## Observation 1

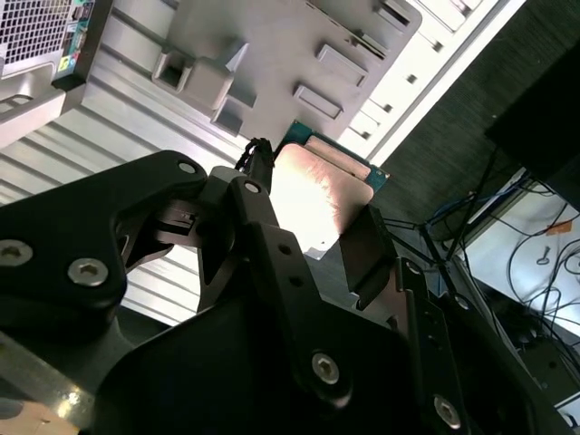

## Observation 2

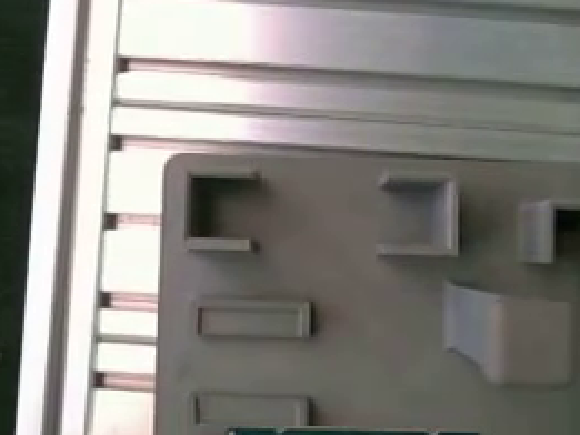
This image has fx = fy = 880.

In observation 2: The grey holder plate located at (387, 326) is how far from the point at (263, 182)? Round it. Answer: 4 inches
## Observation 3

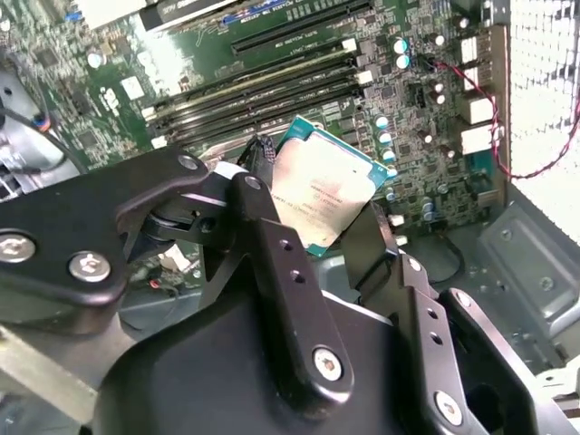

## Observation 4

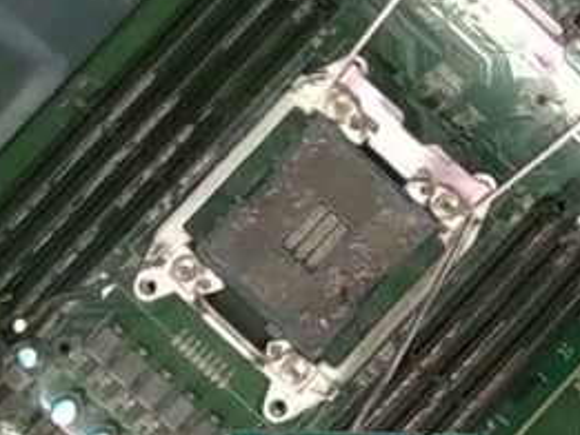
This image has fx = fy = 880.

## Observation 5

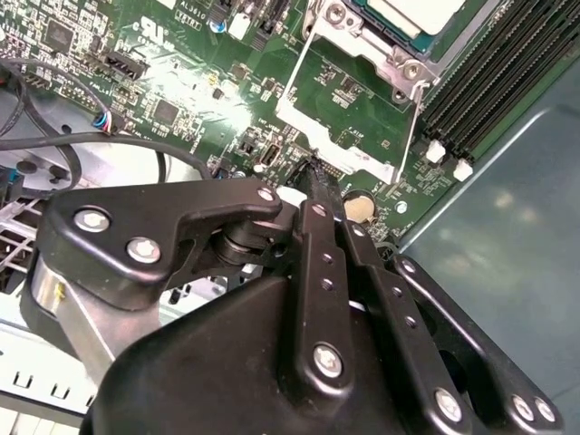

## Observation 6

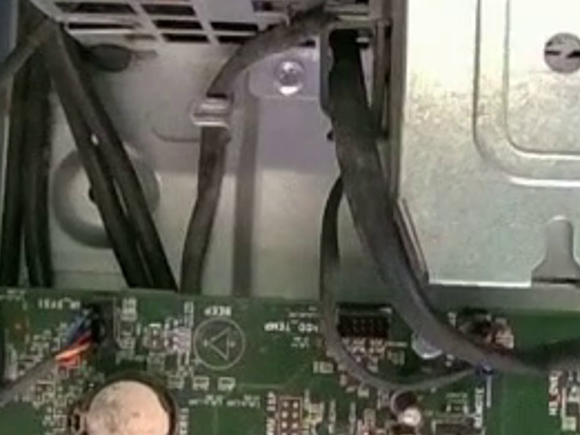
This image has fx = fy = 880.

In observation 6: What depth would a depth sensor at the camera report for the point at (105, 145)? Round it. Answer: 9 inches
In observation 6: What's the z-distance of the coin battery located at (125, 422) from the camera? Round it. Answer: 8 inches
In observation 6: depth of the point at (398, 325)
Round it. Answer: 8 inches
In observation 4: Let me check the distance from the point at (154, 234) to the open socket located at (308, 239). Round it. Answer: 2 inches
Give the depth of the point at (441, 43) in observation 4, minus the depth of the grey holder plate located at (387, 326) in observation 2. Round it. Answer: -6 inches
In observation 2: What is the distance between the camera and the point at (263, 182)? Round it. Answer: 17 inches
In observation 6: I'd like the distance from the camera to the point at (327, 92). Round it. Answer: 6 inches
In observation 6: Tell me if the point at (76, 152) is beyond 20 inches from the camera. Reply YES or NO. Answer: NO
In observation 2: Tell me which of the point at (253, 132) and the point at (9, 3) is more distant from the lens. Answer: The point at (9, 3)
